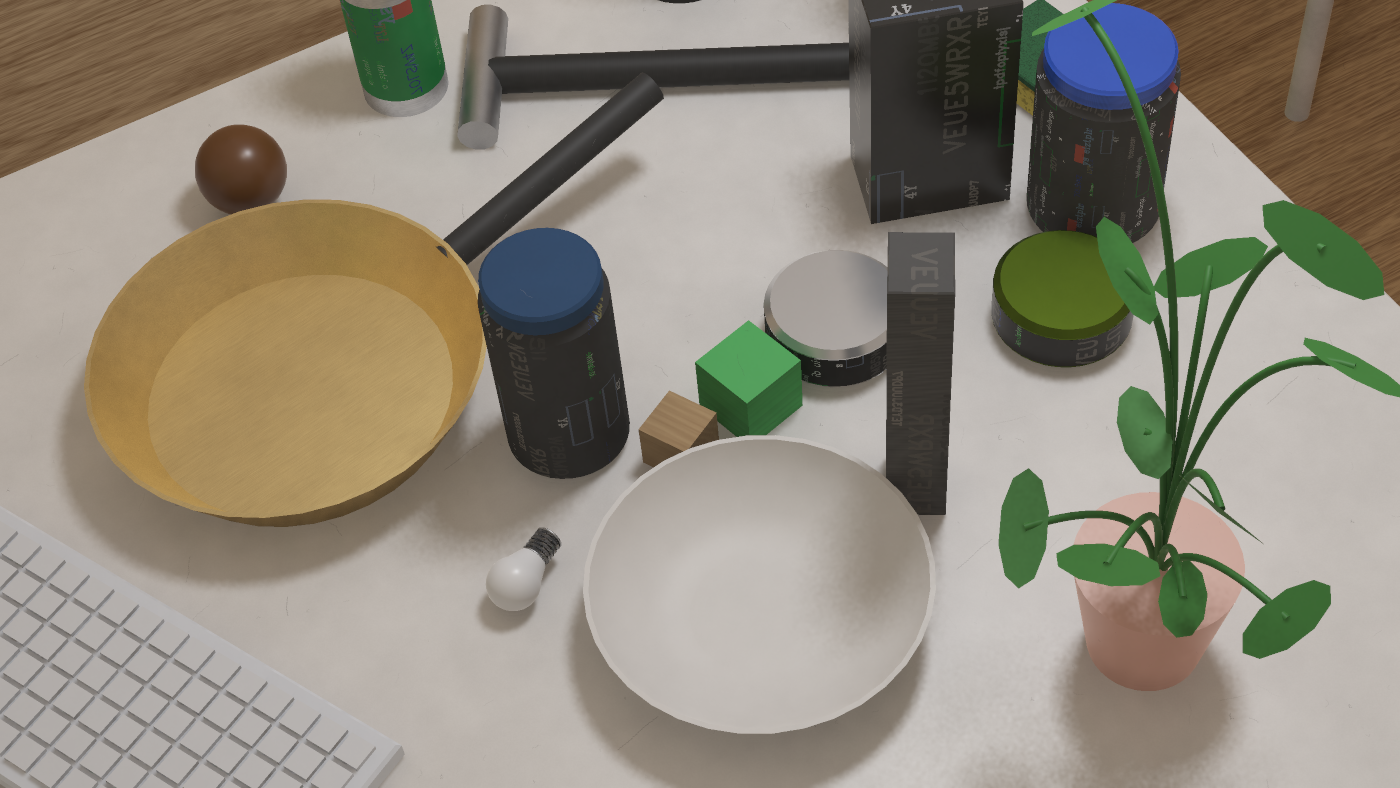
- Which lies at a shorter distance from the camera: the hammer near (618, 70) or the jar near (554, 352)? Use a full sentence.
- Measured from the camera, the closer of the hammer near (618, 70) and the jar near (554, 352) is the jar.
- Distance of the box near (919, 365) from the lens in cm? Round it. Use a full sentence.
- The estimated depth of the box near (919, 365) from the camera is 116 cm.
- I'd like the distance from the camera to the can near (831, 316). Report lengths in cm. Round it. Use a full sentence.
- The estimated depth of the can near (831, 316) from the camera is 132 cm.
